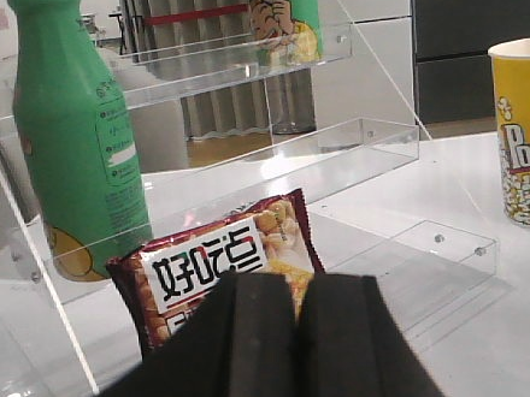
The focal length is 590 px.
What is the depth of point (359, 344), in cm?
8.9
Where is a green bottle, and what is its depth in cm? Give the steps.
Position in the image: (72, 118)
Opposite edges: (15, 120), (122, 92)
Span in pixels = sqrt((122 - 15)^2 + (120 - 92)^2) = 111 px
Physical span: about 6.4 cm
Depth = focal length * physical span / span in pixels = 590 * 6.4 / 111 = 34.0 cm
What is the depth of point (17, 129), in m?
0.367
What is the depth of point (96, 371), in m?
0.460
